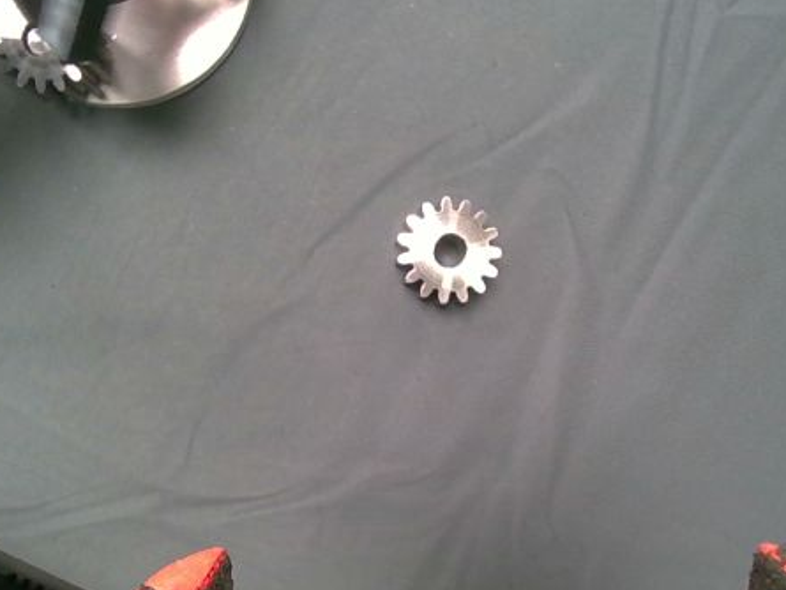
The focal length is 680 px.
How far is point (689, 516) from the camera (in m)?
0.39
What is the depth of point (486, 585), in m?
0.38
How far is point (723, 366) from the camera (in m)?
0.38
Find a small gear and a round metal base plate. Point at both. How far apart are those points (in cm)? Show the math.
Small gear: at (456, 228), depth ≈ 32.4 cm
Round metal base plate: at (173, 32), depth ≈ 31.8 cm
Offset in the image plane ≈ 16.2 cm
Depth offset = 32.4 − 31.8 = 0.6 cm
Straight-line distance = √(offset in the image plane² + depth offset²) = √(16.2² + 0.6²) = 16.2 cm
